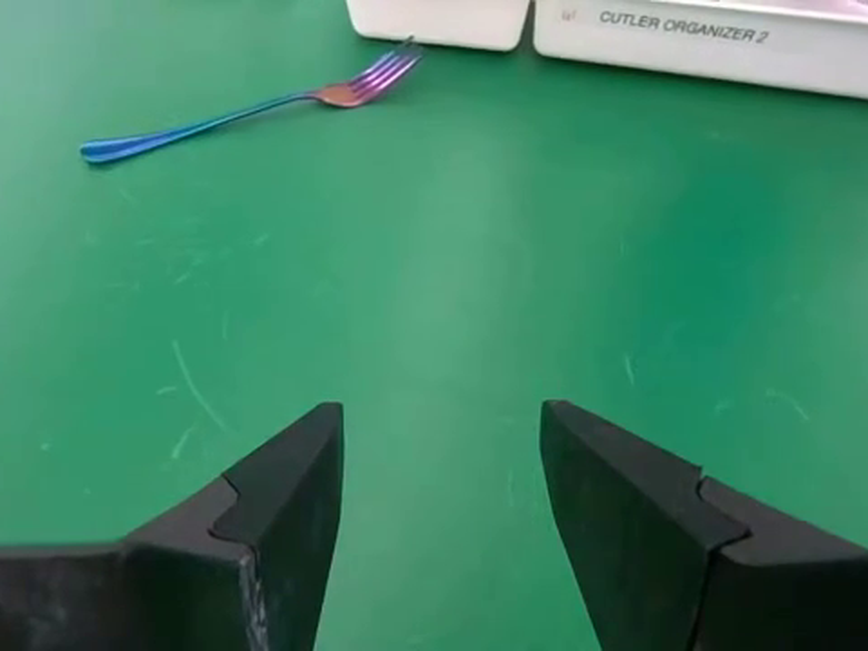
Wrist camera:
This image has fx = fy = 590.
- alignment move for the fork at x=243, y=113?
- 99 mm left, then 60 mm up
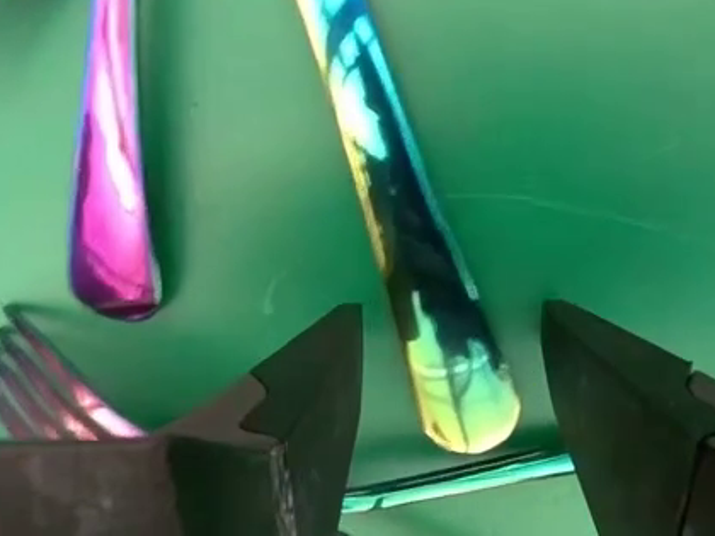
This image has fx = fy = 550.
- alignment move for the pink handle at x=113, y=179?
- 66 mm left, then 29 mm up
